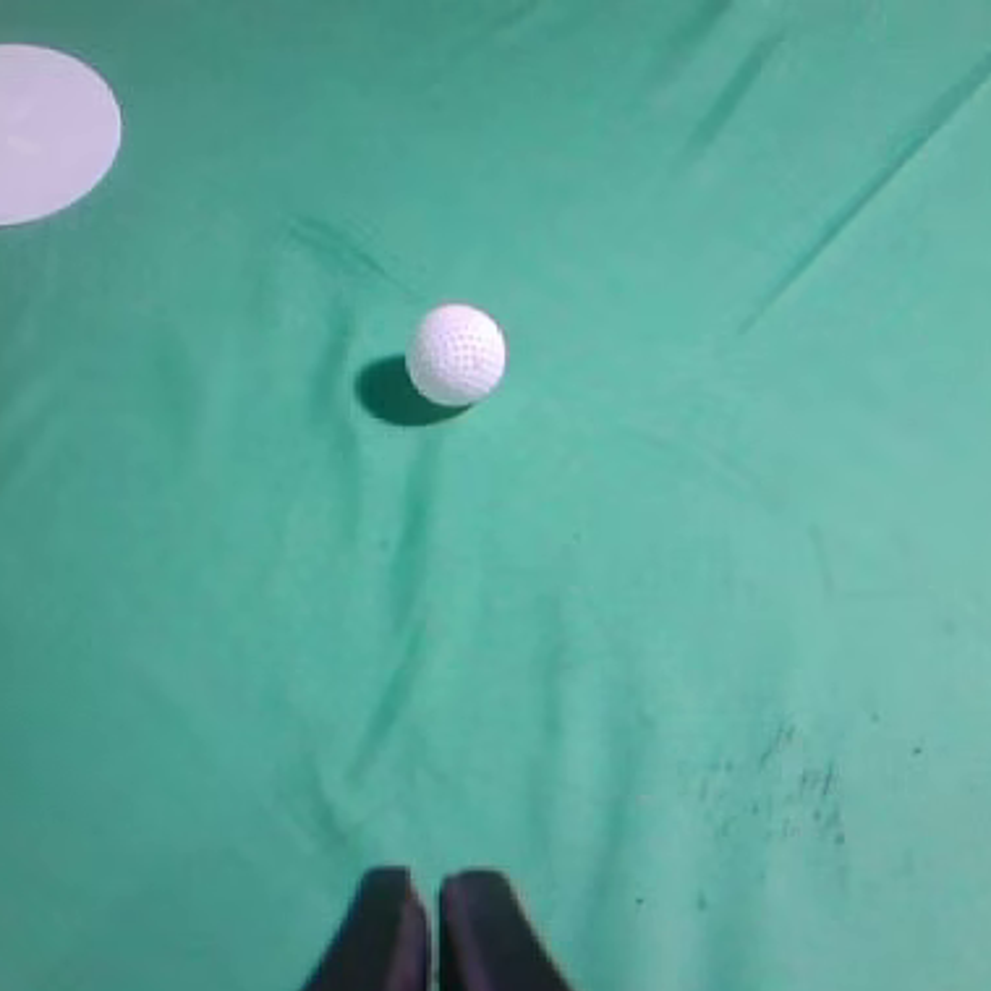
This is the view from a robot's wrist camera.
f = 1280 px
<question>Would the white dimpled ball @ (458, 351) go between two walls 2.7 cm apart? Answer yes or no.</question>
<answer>no</answer>
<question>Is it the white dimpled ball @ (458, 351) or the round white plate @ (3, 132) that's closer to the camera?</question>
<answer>the white dimpled ball</answer>
